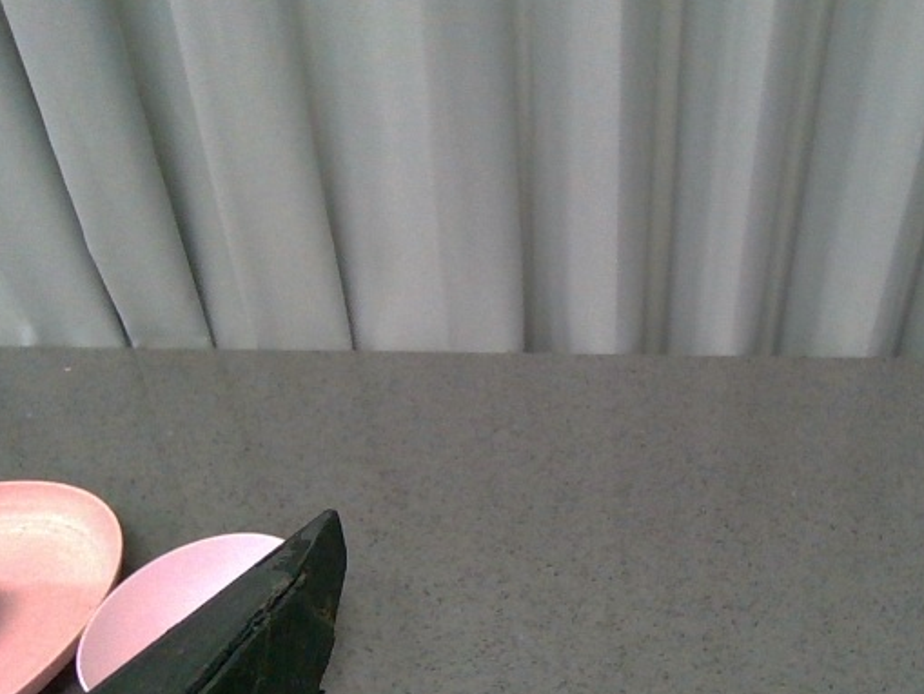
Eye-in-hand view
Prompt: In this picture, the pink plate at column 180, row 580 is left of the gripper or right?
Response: Left.

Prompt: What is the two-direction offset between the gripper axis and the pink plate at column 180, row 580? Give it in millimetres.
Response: 238 mm to the left, 254 mm down.

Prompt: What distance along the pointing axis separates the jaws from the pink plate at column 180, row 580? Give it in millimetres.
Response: Approximately 229 mm.

